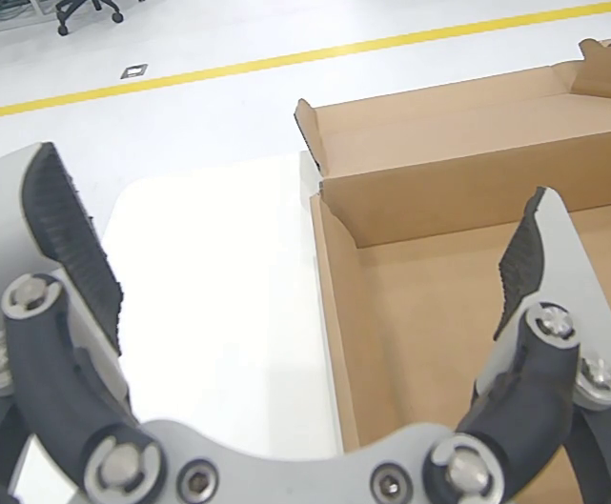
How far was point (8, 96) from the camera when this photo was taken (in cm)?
219.1

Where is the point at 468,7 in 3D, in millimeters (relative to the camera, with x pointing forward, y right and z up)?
(2051, 802, 1180)

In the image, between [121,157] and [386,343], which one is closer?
[386,343]

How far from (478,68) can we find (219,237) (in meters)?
1.672

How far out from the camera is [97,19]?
8.728ft

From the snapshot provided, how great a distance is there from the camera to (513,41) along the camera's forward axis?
70.89 inches

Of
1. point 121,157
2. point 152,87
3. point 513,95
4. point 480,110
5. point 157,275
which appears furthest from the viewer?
point 152,87

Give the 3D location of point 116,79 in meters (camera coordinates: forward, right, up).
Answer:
(2.123, -0.943, 0.846)

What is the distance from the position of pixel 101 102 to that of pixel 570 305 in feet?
7.371

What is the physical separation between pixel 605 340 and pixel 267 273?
0.312 meters

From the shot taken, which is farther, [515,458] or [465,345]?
[465,345]

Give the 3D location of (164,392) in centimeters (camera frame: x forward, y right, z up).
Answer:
(33.7, -9.9, -9.7)

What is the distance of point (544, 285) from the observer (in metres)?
0.096

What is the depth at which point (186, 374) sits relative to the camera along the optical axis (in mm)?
343

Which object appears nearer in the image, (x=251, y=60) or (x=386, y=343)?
(x=386, y=343)

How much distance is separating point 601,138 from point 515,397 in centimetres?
34.1

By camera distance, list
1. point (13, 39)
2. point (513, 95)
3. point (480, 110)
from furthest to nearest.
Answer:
point (13, 39), point (513, 95), point (480, 110)

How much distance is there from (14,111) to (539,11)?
254.3 centimetres

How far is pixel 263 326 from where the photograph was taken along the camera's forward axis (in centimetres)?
35.9

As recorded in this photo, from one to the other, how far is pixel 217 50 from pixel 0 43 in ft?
5.604

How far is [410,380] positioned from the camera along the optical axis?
0.307 meters

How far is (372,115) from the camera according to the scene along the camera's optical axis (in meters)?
0.552

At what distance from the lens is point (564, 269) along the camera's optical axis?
99 mm
